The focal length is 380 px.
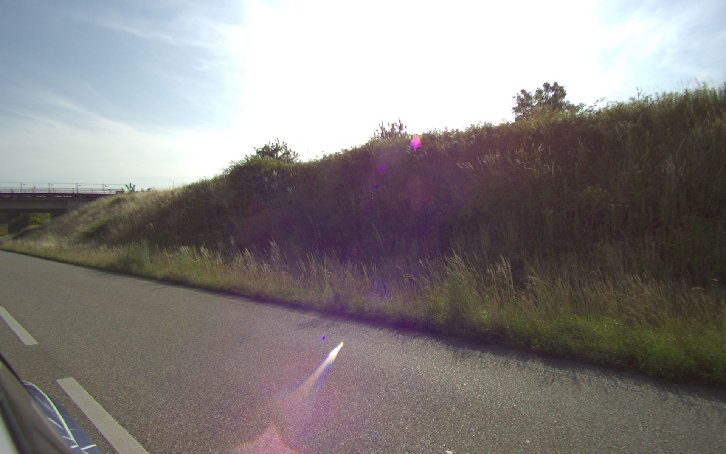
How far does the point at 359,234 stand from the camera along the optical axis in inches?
520

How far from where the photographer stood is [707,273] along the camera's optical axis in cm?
646

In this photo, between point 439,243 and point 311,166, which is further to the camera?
point 311,166

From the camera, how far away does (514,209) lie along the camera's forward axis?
10.1 metres

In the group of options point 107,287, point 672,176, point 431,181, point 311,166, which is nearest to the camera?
point 672,176

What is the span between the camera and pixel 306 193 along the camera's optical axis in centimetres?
1903

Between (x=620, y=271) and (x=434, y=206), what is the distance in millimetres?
5371

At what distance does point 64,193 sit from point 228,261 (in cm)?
5602

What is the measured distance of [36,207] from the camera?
55509 millimetres

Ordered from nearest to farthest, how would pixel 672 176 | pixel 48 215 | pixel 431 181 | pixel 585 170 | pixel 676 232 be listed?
pixel 676 232 < pixel 672 176 < pixel 585 170 < pixel 431 181 < pixel 48 215

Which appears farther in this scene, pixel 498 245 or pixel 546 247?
pixel 498 245

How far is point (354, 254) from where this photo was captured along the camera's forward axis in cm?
1220

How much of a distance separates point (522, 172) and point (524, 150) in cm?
86

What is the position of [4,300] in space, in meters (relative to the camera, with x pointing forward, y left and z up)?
(8.76, 8.20, -1.70)

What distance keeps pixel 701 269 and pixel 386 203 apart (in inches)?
361

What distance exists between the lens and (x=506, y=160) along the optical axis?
40.3ft

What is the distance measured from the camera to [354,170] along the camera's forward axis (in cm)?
1717

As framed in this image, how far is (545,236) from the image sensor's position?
9.19 m

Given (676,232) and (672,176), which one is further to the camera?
(672,176)

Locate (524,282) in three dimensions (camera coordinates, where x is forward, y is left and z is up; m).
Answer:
(8.21, -3.64, -1.20)

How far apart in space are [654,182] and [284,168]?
64.1 feet

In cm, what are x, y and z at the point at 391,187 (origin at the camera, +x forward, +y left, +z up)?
(1453, -131, 144)

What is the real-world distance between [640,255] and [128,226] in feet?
106
